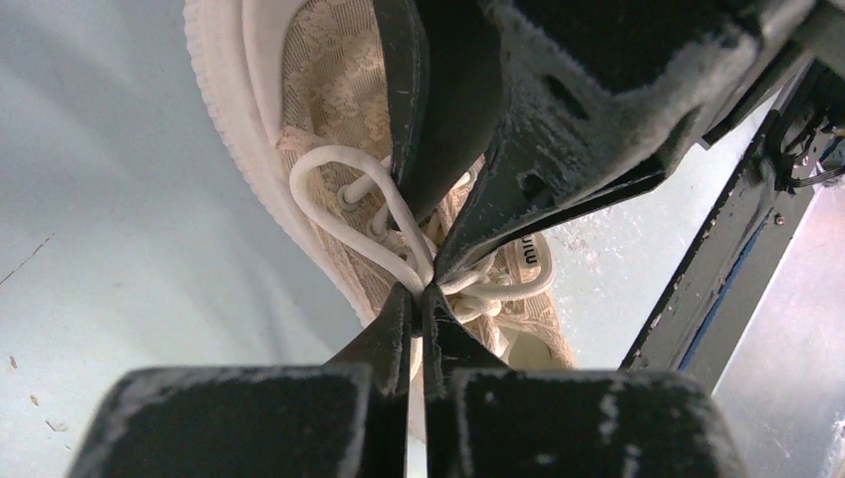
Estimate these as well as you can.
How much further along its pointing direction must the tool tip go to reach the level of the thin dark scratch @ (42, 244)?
Around 0.011 metres
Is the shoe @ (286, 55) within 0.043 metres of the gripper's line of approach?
No
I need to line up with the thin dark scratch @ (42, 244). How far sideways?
Left 0.130 metres
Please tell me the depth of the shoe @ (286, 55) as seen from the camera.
Around 0.134 metres
